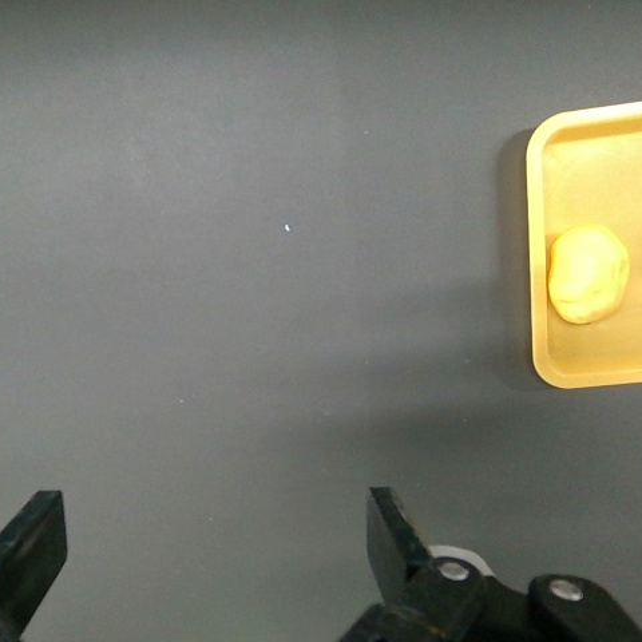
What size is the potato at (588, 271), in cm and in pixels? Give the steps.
Actual span ≈ 9.2 cm
Opposite edges: (588, 224), (588, 323)
Span in the image = 323 - 224 = 99 px
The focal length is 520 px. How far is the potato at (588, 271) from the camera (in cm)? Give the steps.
Depth = focal length × actual span / span in the image = 520 × 9.2 / 99 = 48.3 cm
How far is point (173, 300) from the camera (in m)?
0.55
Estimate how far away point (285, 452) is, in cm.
57.2
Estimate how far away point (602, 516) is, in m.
0.56
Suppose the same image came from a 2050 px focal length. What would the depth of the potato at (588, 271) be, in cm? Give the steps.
Depth = focal length × actual span / span in the image = 2050 × 9.2 / 99 = 190.5 cm
